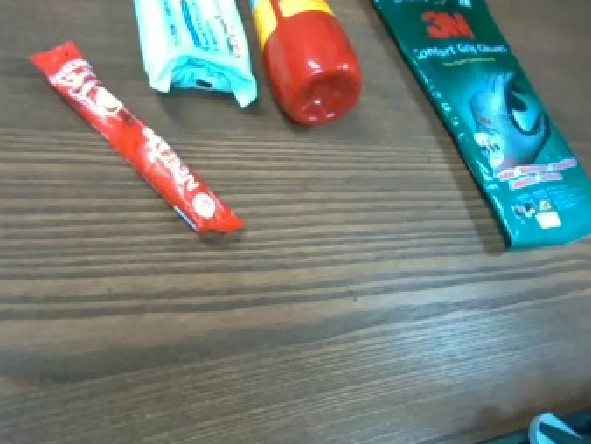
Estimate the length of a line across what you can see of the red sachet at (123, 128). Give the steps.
Real size ~ 14.7 cm
Edges: (50, 51), (221, 231)
Apparent size = sqrt((221 - 50)**2 + (231 - 51)**2) = 248 px
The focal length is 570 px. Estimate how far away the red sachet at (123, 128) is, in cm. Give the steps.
Depth = focal length * real size / apparent size = 570 * 14.7 / 248 = 33.8 cm
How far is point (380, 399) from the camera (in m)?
0.34
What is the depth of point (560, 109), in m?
0.55
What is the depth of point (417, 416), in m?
0.35
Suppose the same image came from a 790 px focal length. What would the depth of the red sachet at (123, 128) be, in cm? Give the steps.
Depth = focal length * real size / apparent size = 790 * 14.7 / 248 = 46.8 cm
